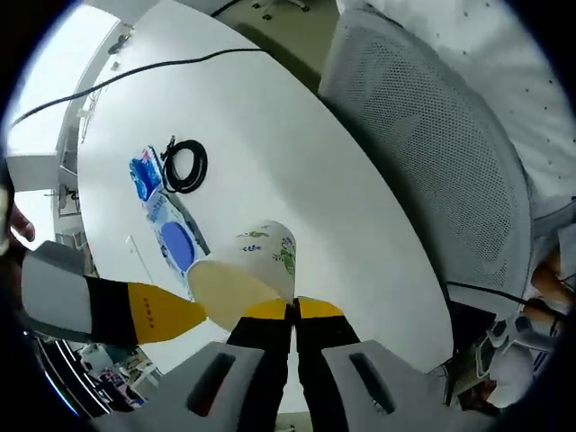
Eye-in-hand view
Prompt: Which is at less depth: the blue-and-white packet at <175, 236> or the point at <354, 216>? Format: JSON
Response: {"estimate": "point at <354, 216>"}

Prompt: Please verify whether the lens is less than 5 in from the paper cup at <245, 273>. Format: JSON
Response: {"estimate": true}

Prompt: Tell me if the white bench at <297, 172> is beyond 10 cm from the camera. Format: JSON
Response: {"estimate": true}

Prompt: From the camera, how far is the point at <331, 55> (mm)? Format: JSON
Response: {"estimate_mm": 171}

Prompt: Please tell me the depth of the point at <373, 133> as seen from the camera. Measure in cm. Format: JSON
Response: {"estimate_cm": 23.8}

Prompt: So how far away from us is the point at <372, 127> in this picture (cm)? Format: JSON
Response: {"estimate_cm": 22.9}

